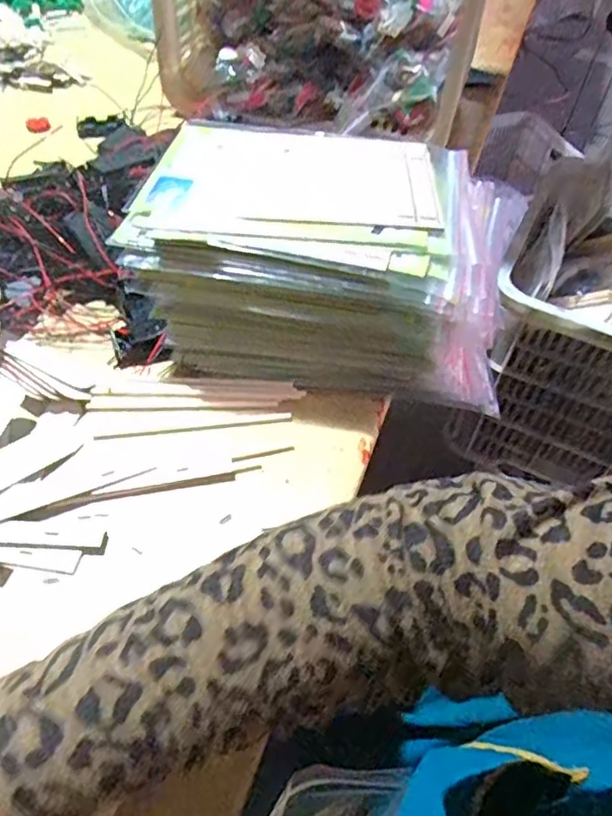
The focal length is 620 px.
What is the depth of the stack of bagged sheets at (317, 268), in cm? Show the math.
Edges: (108, 240), (498, 294)
Real size ≈ 32.4 cm
Apparent size = √((498 − 108)² + (294 − 240)²) = 394 px
Distance = focal length × real size / apparent size = 620 × 32.4 / 394 = 51.0 cm
